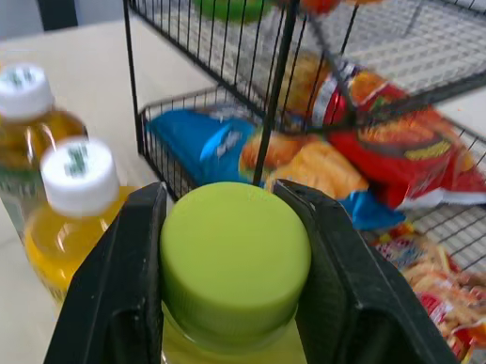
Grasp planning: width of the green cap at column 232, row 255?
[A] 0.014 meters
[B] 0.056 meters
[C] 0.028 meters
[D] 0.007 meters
[C]
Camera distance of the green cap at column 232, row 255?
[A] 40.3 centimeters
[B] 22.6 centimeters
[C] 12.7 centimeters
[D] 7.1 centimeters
[D]
